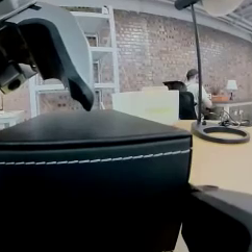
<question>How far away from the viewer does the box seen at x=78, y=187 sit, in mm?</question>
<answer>80 mm</answer>
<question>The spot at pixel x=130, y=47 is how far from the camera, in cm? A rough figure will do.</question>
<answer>237 cm</answer>
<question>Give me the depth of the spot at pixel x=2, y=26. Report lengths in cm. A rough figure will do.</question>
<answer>9 cm</answer>
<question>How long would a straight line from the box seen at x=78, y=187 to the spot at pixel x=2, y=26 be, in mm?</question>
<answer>144 mm</answer>
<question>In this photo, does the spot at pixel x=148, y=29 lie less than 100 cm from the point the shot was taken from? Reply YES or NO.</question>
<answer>NO</answer>
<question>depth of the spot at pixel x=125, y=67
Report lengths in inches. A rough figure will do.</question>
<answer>94 in</answer>
